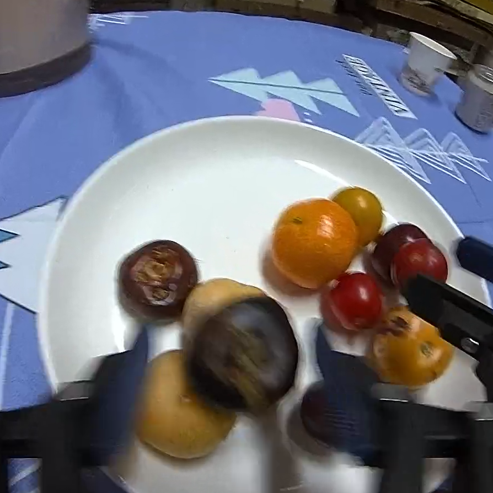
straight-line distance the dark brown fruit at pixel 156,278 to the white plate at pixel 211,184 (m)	0.092
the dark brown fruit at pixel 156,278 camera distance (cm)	15.6
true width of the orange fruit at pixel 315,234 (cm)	4.3
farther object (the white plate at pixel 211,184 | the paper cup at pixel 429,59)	paper cup
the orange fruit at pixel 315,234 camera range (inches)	6.4
